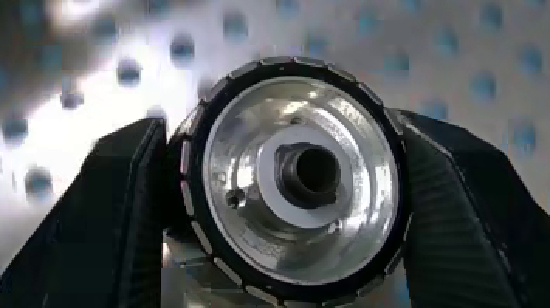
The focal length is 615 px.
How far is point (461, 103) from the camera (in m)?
0.148
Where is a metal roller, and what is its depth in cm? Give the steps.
Pixel: (296, 183)
Endpoints: (288, 305), (295, 57)
Apparent size = √((295 - 288)² + (305 - 57)²) = 248 px
Real size ≈ 3.8 cm
Depth = focal length · real size / apparent size = 615 · 3.8 / 248 = 9.4 cm
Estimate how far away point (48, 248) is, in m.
0.071
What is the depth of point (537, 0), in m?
0.160
